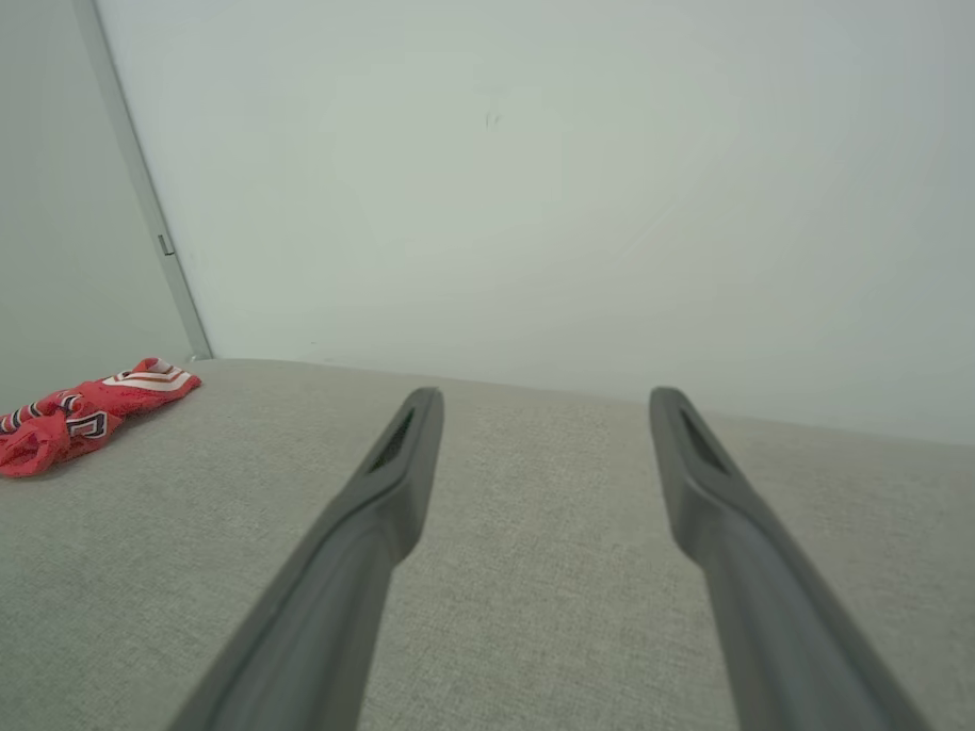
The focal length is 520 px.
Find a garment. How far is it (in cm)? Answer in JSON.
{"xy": [51, 421], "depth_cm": 40.6}
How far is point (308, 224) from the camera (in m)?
0.78
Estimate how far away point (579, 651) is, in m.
0.24
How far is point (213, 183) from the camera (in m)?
0.82
